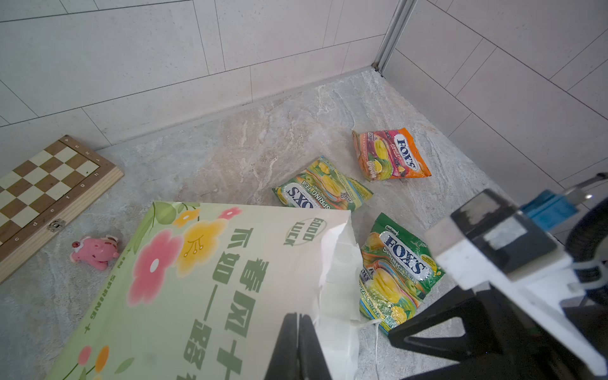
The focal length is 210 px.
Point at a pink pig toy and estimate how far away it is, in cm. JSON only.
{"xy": [96, 251], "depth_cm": 31.2}
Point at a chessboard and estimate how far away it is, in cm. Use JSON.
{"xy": [49, 189], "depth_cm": 34.6}
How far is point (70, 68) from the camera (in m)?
0.337
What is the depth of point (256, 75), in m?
0.521
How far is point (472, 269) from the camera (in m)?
0.116
